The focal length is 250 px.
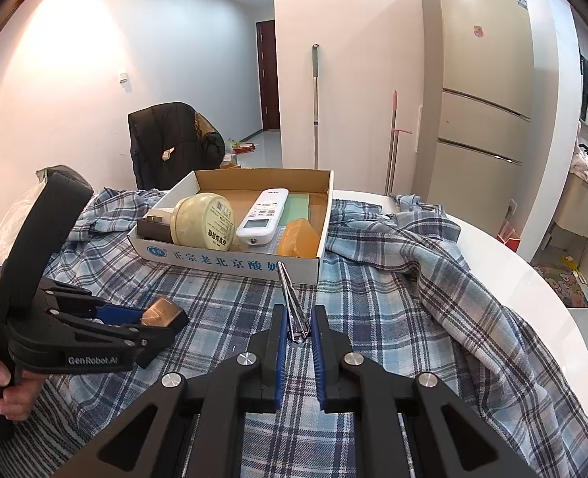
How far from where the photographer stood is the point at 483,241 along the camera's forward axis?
28.7 cm

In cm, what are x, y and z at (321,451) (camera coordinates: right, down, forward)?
(1.8, 13.7, 11.3)

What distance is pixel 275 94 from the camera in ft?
12.077

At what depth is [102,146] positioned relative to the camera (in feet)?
4.374

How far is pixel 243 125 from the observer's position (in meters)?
3.450

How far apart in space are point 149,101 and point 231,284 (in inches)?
90.48

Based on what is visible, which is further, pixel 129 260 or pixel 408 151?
pixel 408 151

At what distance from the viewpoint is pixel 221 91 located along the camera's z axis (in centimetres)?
272.0

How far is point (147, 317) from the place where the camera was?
185 mm

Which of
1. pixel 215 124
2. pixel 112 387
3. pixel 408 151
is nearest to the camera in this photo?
pixel 112 387

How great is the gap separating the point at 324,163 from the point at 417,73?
35.52 inches

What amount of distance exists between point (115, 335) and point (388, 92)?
1627mm

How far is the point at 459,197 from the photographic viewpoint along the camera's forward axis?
1031 millimetres

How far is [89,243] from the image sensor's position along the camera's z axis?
299 mm

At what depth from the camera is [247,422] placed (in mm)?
132

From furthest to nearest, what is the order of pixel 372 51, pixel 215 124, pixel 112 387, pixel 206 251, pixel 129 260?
pixel 215 124
pixel 372 51
pixel 129 260
pixel 206 251
pixel 112 387

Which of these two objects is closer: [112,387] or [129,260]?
[112,387]

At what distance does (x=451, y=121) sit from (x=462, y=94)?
0.148m

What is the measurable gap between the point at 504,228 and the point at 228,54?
3653mm

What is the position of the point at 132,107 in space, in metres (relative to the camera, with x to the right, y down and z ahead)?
(-1.356, -1.124, 1.512)

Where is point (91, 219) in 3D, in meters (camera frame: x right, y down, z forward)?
(-0.355, -0.039, 0.318)

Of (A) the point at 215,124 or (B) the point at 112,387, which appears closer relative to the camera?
(B) the point at 112,387

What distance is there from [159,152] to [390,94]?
1470 millimetres
